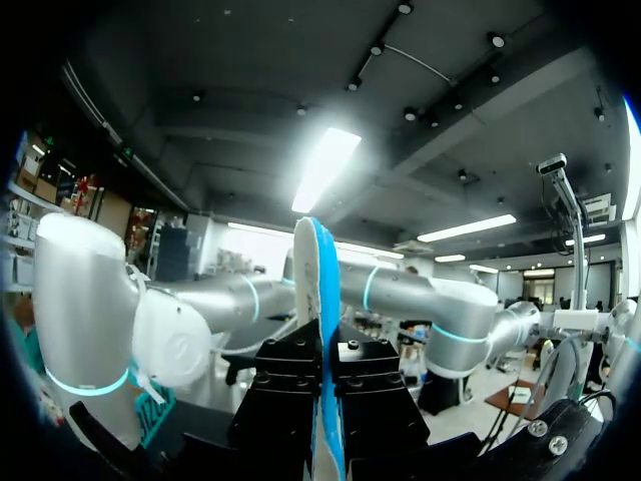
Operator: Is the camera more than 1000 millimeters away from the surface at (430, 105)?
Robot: Yes.
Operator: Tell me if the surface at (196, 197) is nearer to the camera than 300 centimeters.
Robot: No.
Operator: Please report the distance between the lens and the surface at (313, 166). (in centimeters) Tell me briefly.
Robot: From where the picture was taken, the surface at (313, 166) is about 215.1 centimeters away.
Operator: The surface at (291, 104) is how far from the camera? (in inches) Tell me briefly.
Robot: Measured from the camera, the surface at (291, 104) is 76.4 inches away.
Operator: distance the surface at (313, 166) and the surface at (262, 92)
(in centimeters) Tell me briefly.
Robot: The surface at (313, 166) and the surface at (262, 92) are 105.9 centimeters apart.
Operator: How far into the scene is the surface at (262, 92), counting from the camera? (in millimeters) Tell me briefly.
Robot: The distance from the camera to the surface at (262, 92) is 1782 millimeters.
